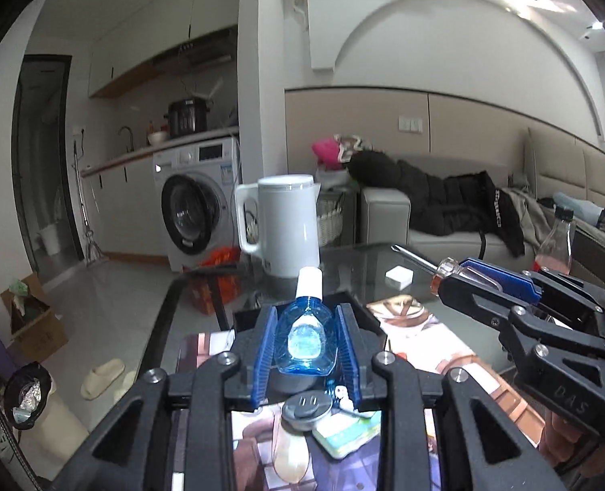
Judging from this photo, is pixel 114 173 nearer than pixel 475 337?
No

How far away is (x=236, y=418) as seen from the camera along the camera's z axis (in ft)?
0.762

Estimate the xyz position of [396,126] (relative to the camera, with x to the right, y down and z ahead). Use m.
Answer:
(0.646, -0.823, 1.476)

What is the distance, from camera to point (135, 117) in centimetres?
177.2

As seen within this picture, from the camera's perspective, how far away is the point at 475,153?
1.392 m

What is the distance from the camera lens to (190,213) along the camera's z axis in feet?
4.446

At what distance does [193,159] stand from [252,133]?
368mm

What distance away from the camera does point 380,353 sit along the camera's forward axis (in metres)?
0.077

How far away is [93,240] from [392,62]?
295.2 centimetres

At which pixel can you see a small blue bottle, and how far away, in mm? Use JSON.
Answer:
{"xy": [305, 341], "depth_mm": 102}

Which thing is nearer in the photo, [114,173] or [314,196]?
[314,196]

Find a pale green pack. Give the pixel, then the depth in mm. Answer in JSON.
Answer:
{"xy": [343, 429], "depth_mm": 198}

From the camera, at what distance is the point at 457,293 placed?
11.6cm

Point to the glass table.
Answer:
[348,261]

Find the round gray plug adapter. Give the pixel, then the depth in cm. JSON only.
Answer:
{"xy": [305, 407], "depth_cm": 22.5}

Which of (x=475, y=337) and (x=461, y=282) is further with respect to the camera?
(x=475, y=337)

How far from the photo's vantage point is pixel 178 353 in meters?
0.335

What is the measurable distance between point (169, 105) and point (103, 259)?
5.107 feet

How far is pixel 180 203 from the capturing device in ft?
4.427

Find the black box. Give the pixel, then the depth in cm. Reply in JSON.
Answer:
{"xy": [364, 313], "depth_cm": 31.2}

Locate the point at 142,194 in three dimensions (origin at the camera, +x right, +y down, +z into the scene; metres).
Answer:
(-1.157, -0.371, 1.495)

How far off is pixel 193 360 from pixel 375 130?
1.675 metres

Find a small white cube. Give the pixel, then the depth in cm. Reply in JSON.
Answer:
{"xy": [398, 277], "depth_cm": 49.7}
